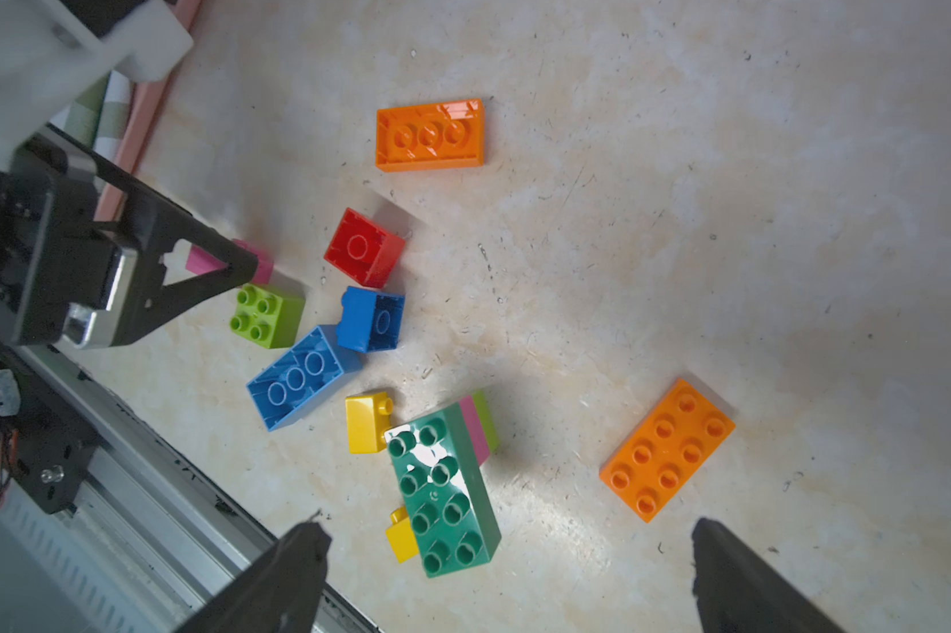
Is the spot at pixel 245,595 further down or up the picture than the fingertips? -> The spot at pixel 245,595 is further down in the picture.
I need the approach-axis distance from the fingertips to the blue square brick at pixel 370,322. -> 11.8 cm ahead.
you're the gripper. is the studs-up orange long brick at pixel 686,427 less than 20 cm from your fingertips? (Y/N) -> Y
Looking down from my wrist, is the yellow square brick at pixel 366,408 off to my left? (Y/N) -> Y
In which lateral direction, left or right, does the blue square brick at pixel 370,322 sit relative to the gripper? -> For the blue square brick at pixel 370,322, it's left.
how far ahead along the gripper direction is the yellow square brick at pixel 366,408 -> 11.3 cm from the fingertips.
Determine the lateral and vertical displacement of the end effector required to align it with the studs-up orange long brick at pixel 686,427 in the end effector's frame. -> The sideways and vertical offset from the gripper's axis to the studs-up orange long brick at pixel 686,427 is 8.4 cm right and 4.1 cm down.
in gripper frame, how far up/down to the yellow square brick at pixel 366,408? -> The gripper's vertical error to the yellow square brick at pixel 366,408, expressed in its own frame, is 5.8 cm down.
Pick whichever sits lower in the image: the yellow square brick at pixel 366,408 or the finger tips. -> The finger tips are lower in the image.
